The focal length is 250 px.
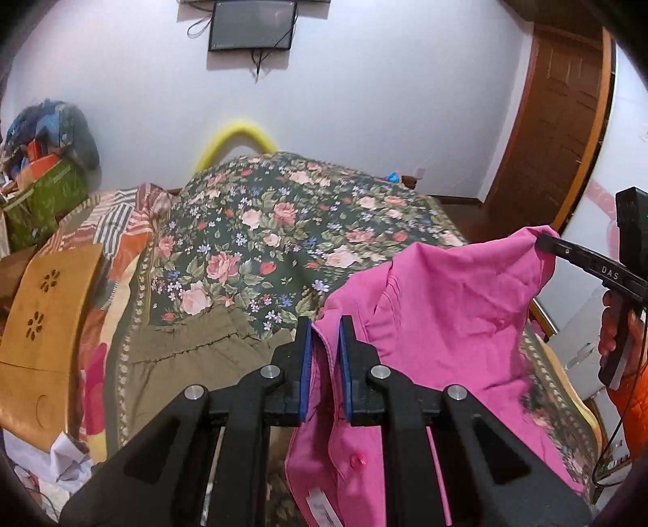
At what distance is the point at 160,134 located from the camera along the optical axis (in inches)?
38.19

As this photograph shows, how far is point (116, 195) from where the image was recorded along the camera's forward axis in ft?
1.998

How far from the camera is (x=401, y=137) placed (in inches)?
56.97

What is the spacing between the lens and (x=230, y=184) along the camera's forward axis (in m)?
0.515

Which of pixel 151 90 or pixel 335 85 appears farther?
pixel 335 85

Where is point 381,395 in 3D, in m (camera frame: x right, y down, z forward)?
(0.018, 0.042, 0.069)

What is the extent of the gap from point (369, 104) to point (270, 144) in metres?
0.628

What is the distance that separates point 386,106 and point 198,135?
1.093 metres

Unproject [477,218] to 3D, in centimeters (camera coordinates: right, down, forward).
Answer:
(135.2, -38.6, 188.9)

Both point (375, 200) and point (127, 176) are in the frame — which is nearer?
point (375, 200)

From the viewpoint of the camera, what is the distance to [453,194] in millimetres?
1958

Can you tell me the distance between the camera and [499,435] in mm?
42

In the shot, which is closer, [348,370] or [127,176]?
[348,370]

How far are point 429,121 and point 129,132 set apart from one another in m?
1.850

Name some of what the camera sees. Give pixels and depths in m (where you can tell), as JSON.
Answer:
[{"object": "wooden box", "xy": [45, 324]}, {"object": "door", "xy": [559, 134]}, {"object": "pink pants", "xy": [446, 324], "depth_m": 0.164}, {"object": "dark floral cover", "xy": [284, 227], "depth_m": 0.474}]

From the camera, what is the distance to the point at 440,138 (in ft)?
4.997

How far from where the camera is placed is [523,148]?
141.5 centimetres

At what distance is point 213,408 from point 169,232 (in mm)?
501
